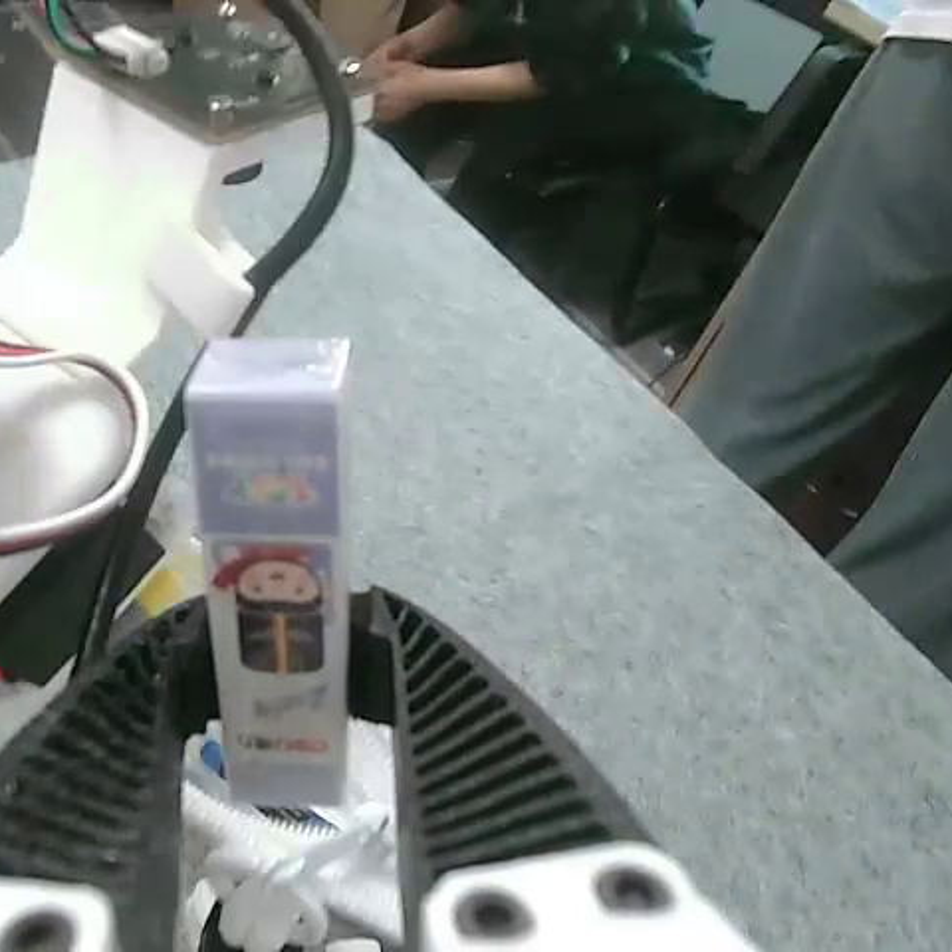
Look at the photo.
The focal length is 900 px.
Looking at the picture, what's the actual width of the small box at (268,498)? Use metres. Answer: ~0.018 metres
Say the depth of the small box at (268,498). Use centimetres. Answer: ~11.4 centimetres
